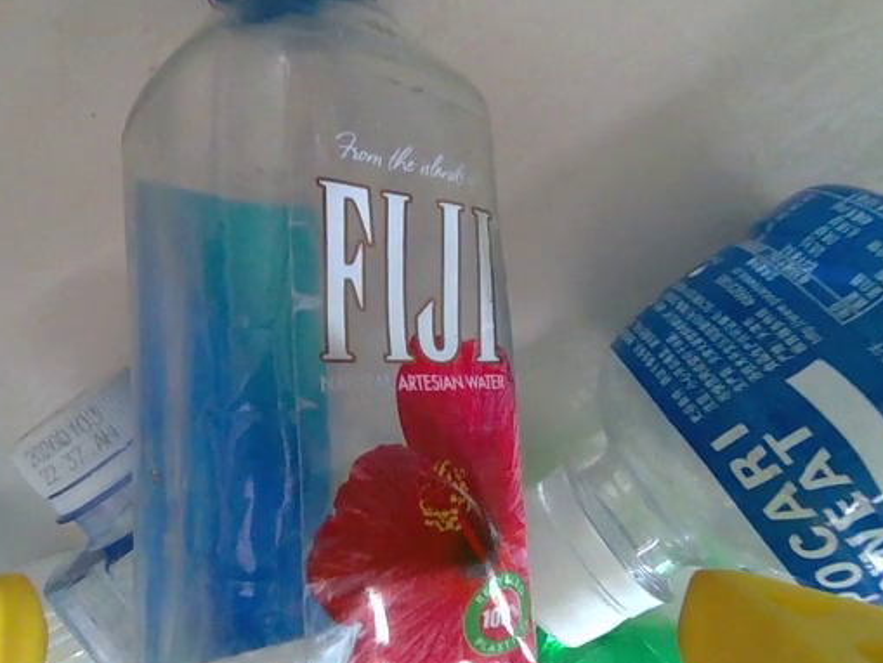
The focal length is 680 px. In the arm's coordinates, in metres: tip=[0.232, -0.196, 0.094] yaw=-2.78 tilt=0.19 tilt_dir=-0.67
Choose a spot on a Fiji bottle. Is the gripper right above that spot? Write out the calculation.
Fiji bottle: pixel (313, 374)
Going straight down, the gripper lands at: (359, 608)
Error right in the picture ≈ -0.005 m
Error up in the picture ≈ 0.034 m
Picture right, in the arm's axes = (cos(yaw), sin(yaw)) = (cos(-2.78), sin(-2.78)) = (-0.935, -0.354)
Picture up, in the arm's axes = (-sin(yaw), cos(yaw)) = (0.354, -0.935)
Move = error right × picture right + error up × picture up = -0.005 × (-0.935, -0.354) + 0.034 × (0.354, -0.935) = (0.017, -0.030) m
Target = tip + move = (0.232, -0.196) + (0.017, -0.030) = (0.249, -0.226) m
Length of the move = √(0.017² + (-0.030)²) = 0.034 m
Lined up (within 0.02 m)? 0.034 ≥ 0.02, so no
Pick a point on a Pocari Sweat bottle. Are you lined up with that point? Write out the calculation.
Pocari Sweat bottle: pixel (781, 408)
Going straight down, the gripper lands at: (359, 608)
Error right in the picture ≈ 0.060 m
Error up in the picture ≈ 0.025 m
Picture right, in the arm's axes = (cos(yaw), sin(yaw)) = (cos(-2.78), sin(-2.78)) = (-0.935, -0.354)
Picture up, in the arm's axes = (-sin(yaw), cos(yaw)) = (0.354, -0.935)
Move = error right × picture right + error up × picture up = 0.060 × (-0.935, -0.354) + 0.025 × (0.354, -0.935) = (-0.047, -0.045) m
Target = tip + move = (0.232, -0.196) + (-0.047, -0.045) = (0.185, -0.241) m
Length of the move = √((-0.047)² + (-0.045)²) = 0.065 m
Lined up (within 0.02 m)? 0.065 ≥ 0.02, so no
